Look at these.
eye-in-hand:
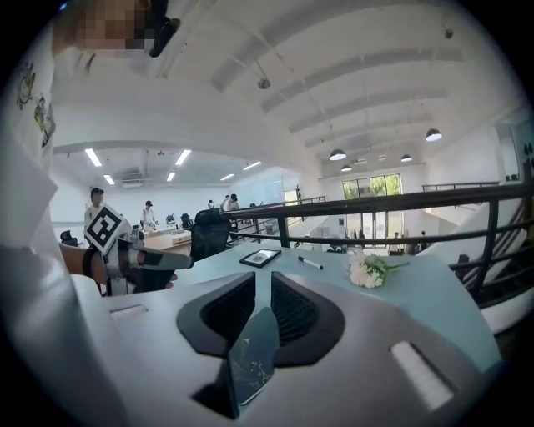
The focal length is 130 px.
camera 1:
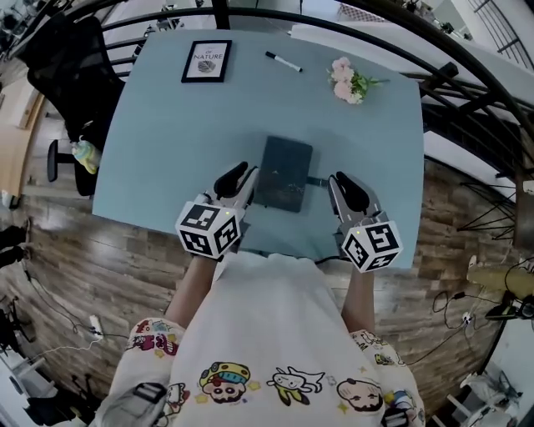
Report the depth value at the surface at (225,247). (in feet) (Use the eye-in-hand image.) Approximately 3.9 ft.
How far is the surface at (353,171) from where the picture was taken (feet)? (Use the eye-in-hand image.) It's about 16.6 ft away.
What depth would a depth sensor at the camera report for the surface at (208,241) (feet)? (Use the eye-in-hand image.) It's 4.0 ft away.
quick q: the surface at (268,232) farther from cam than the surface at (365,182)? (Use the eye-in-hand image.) No
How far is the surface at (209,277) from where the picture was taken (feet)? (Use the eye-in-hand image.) Roughly 1.7 ft from the viewpoint.
